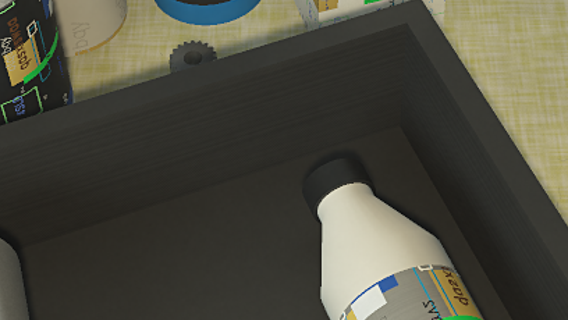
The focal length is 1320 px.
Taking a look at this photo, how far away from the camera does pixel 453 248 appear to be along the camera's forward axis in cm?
59.7

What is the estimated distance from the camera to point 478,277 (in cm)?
58.7

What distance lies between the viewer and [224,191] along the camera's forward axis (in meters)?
0.620

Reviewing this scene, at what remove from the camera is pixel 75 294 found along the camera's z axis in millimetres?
587

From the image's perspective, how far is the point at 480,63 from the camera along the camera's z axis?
26.35 inches

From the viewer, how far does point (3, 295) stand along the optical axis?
0.520 meters

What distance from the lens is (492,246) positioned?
56.9 cm

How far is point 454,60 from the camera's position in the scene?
0.570 meters
